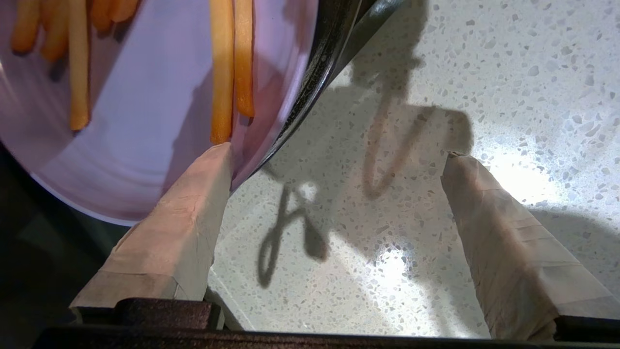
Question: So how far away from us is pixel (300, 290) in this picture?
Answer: Approximately 216 millimetres.

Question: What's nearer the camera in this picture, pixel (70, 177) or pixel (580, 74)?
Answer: Pixel (580, 74), it seems.

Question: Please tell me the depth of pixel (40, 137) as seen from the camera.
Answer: Estimated at 173 millimetres.

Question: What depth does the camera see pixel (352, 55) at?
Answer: The camera is 170 millimetres from pixel (352, 55).

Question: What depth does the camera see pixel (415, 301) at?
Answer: That's 188 millimetres.

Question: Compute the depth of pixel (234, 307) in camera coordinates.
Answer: Looks like 242 millimetres.

